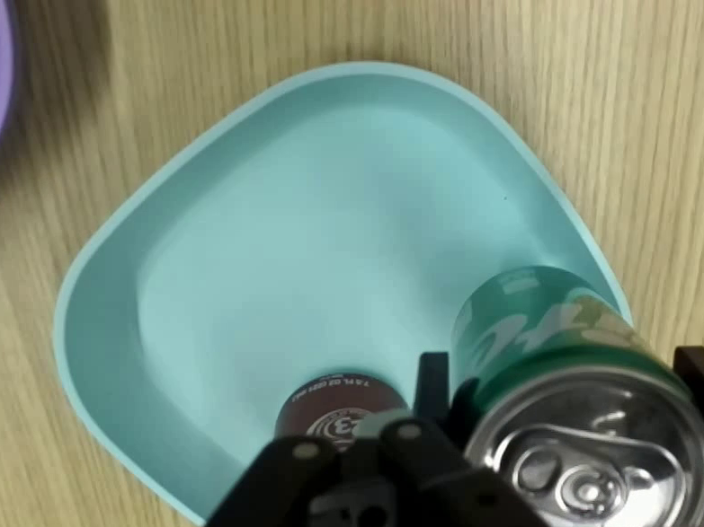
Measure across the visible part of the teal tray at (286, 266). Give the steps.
Actual size ≈ 17.9 cm
Edges: (64, 387), (536, 158)
Size in pixels = √((536 - 64)² + (387 - 158)²) = 525 px
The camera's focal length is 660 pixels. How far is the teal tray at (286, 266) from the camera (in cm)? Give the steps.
Distance = focal length × actual size / size in pixels = 660 × 17.9 / 525 = 22.5 cm
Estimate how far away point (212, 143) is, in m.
0.203
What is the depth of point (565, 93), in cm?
24.0
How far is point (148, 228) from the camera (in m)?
0.228
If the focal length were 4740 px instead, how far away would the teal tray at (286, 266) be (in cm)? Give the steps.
Distance = focal length × actual size / size in pixels = 4740 × 17.9 / 525 = 161.6 cm
